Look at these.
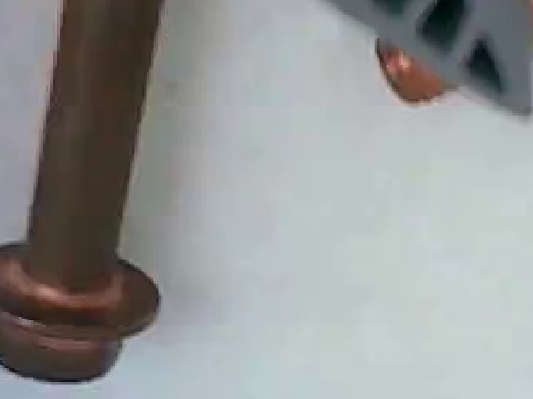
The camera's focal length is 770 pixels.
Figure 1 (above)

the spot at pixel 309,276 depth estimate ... 15.1 cm
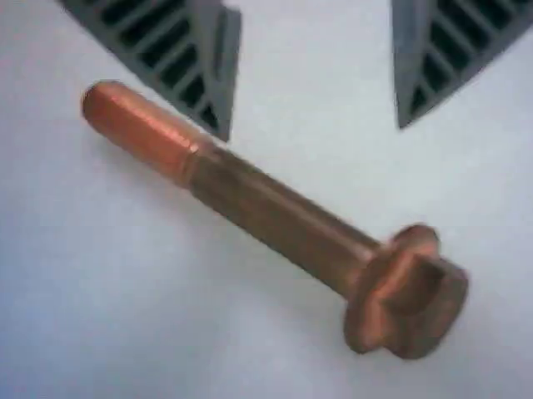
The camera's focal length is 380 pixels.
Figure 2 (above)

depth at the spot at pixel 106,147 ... 15.4 cm
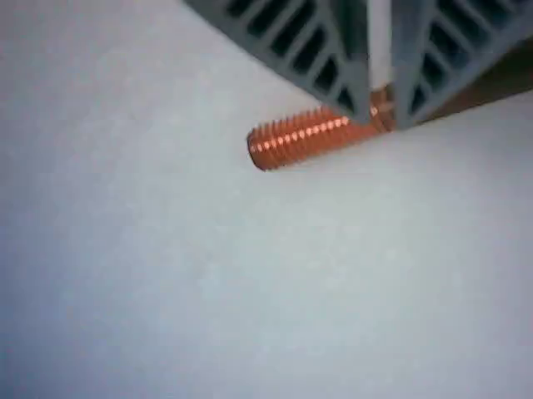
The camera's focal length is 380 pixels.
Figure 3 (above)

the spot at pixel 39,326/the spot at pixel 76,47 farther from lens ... the spot at pixel 76,47
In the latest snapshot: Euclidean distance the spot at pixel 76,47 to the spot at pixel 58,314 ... 14.8 cm
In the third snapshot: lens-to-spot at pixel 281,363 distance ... 15.1 cm
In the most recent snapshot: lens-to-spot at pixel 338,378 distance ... 14.8 cm
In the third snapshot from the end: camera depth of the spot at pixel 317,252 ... 15.1 cm
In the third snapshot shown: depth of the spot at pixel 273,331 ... 15.6 cm
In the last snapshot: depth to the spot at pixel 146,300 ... 16.3 cm
